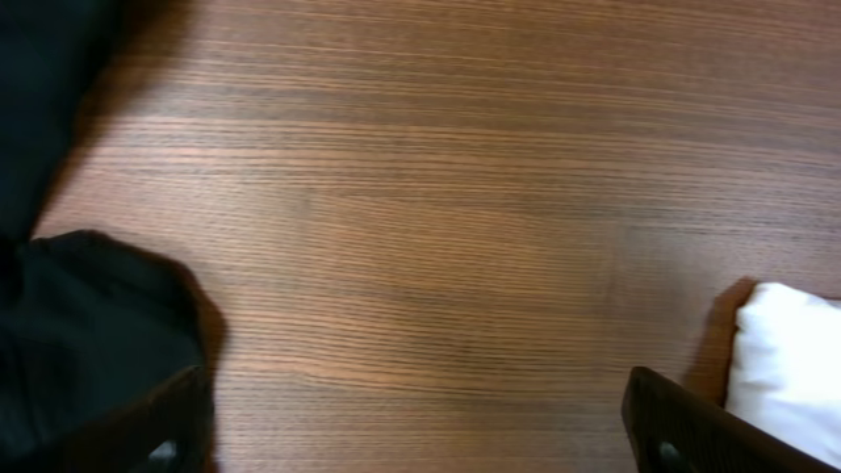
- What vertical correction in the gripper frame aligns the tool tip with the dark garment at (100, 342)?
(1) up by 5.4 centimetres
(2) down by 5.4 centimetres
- (2)
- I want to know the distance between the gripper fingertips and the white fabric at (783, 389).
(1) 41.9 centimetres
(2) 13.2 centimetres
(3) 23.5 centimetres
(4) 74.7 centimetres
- (3)
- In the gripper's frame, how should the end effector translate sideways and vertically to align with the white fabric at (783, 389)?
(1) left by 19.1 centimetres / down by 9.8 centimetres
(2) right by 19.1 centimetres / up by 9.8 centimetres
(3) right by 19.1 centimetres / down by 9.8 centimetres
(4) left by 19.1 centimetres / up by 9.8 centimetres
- (3)
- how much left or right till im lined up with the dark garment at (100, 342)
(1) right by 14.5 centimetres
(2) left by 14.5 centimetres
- (2)
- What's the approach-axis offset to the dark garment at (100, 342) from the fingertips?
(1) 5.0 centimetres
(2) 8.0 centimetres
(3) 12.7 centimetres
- (2)
